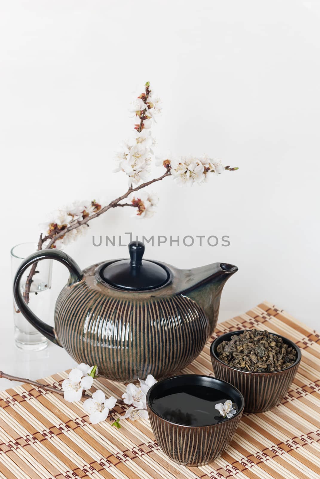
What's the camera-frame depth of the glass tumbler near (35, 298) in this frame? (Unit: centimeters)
106.8 cm
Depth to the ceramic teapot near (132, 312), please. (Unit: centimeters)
90.3 cm
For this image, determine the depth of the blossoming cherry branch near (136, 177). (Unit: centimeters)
98.3 cm
